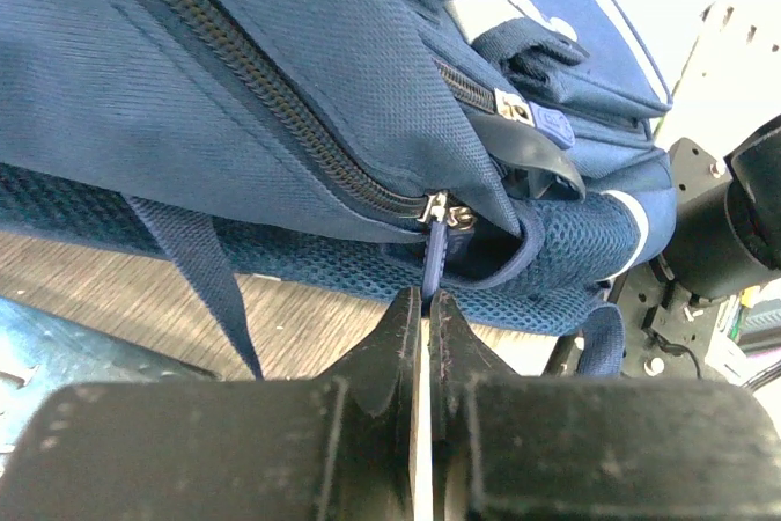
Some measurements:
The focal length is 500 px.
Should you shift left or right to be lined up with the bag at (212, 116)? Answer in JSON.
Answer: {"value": "left"}
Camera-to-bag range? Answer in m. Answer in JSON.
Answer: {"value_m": 0.099}
